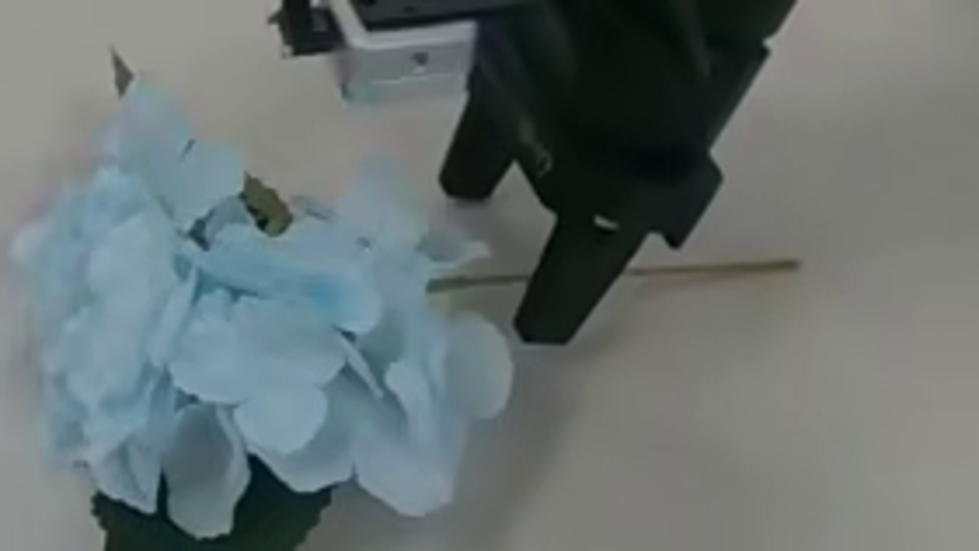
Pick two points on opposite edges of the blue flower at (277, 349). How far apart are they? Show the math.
Actual size ≈ 15.7 cm
Opposite edges: (15, 253), (473, 421)
Size in the image = sqrt((473 - 15)^2 + (421 - 253)^2) = 488 px
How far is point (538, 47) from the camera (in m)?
0.427
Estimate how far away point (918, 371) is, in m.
0.540
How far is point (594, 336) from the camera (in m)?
0.516
